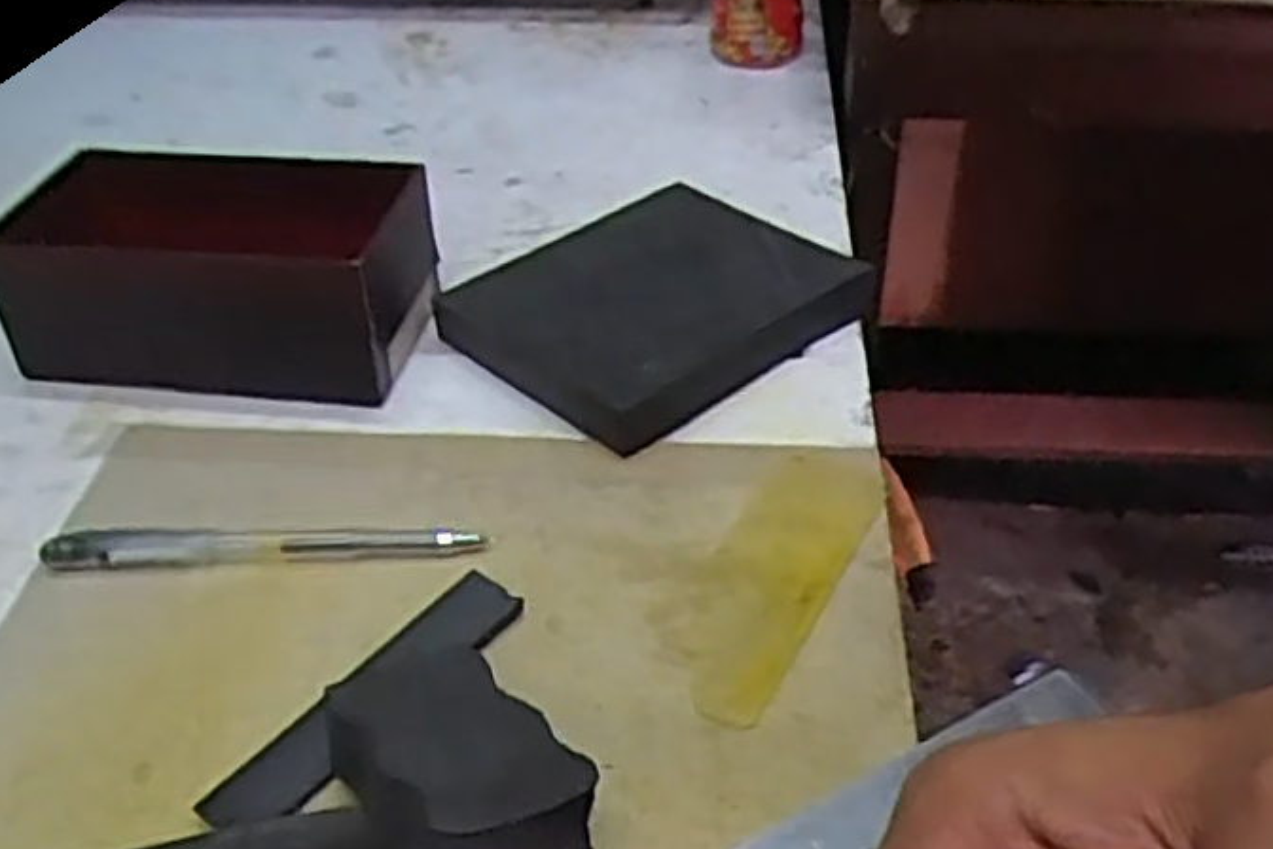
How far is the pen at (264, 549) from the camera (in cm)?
41.5
